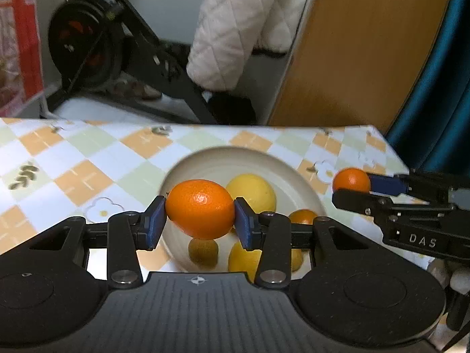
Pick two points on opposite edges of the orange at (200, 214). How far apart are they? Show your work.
True size ≈ 3.6 cm
Edges: (200, 179), (200, 239)
Size in the image = 239 − 179 = 60 px
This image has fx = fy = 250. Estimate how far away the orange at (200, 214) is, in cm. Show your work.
Depth = focal length × true size ÷ size in the image = 250 × 3.6 ÷ 60 = 15.0 cm
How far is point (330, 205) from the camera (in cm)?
31.1
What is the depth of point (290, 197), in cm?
30.0
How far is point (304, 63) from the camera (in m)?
0.512
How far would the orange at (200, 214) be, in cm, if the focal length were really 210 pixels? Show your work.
Depth = focal length × true size ÷ size in the image = 210 × 3.6 ÷ 60 = 12.6 cm
